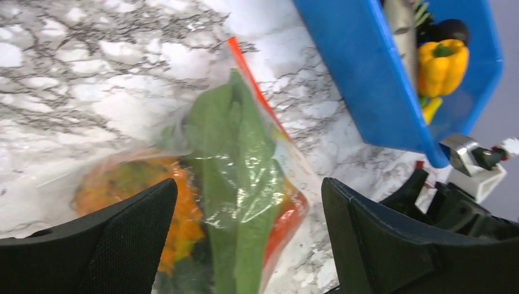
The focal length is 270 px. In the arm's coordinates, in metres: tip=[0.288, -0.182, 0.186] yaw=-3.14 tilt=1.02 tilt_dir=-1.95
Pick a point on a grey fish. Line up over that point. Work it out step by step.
Grey fish: pixel (401, 24)
Spot straight below the gripper: (196, 175)
Offset right in the image ~ 0.269 m
Offset up in the image ~ 0.195 m
Image right, in the arm's axes = (cos(yaw), sin(yaw)) = (cos(-3.14), sin(-3.14)) = (-1.000, -0.002)
Image up, in the arm's axes = (-sin(yaw), cos(yaw)) = (0.002, -1.000)
Move = offset right * image right + offset up * image up = 0.269 * (-1.000, -0.002) + 0.195 * (0.002, -1.000) = (-0.269, -0.196) m
New position = tip + move = (0.288, -0.182) + (-0.269, -0.196) = (0.019, -0.378) m
Distance to move = sqrt((-0.269)**2 + (-0.196)**2) = 0.333 m
Lined up already (within 0.02 m)? 0.333 >= 0.02, so no
